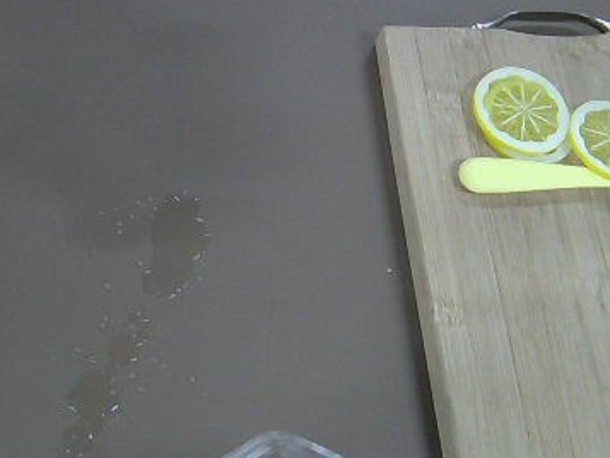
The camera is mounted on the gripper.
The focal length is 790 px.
Give me the range from the camera to the surface at x=453, y=265.
[a] 26cm
[b] 45cm
[b] 45cm
What's the range from the camera to the surface at x=405, y=411?
[a] 43cm
[b] 62cm
[a] 43cm
From where this photo was taken, how far away is the surface at x=340, y=52?
[a] 51cm
[b] 104cm
[a] 51cm
The surface at x=140, y=305 is how far from the camera?
[a] 41cm
[b] 21cm
[a] 41cm
Compute the depth of the surface at x=117, y=149 in camera coordinates.
[a] 45cm
[b] 29cm
[c] 19cm
[a] 45cm
Find the distance between the surface at x=405, y=411 and the surface at x=453, y=265.
[a] 13cm
[b] 21cm
[c] 8cm
[d] 33cm
[c] 8cm
does the surface at x=209, y=117 sit further than 30cm away from the lens
[a] Yes
[b] No
[a] Yes
